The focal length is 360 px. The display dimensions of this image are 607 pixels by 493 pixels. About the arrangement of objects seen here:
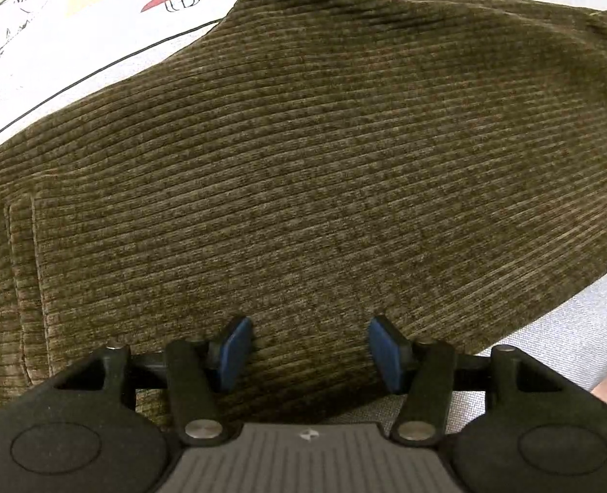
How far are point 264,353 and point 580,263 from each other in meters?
0.182

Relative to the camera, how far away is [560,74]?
0.209 metres

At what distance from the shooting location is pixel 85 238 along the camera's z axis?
0.162 m

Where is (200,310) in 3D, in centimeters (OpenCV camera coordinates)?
(-4.6, 2.9, 15.7)

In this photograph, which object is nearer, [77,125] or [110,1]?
[77,125]

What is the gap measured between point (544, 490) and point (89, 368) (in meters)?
0.105

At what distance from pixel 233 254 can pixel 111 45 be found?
0.228m

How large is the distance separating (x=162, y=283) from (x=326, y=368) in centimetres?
8.3

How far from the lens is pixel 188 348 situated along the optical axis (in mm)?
97

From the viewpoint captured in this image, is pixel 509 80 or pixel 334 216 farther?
pixel 509 80

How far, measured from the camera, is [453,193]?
0.585ft

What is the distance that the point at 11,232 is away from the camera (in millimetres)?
152

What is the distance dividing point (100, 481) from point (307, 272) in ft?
0.421

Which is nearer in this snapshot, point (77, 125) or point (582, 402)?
point (582, 402)

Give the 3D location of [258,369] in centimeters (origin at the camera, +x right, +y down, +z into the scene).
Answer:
(-2.0, 5.3, 15.0)

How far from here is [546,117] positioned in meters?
0.198

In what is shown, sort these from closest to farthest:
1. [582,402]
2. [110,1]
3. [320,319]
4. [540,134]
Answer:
[582,402]
[320,319]
[540,134]
[110,1]

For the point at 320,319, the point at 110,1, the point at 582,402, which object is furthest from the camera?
the point at 110,1

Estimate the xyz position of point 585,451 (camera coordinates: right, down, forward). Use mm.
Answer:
(51, 38, 43)

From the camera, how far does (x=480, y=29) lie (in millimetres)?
211

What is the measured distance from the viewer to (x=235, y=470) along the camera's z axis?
0.051m

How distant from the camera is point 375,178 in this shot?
180 millimetres
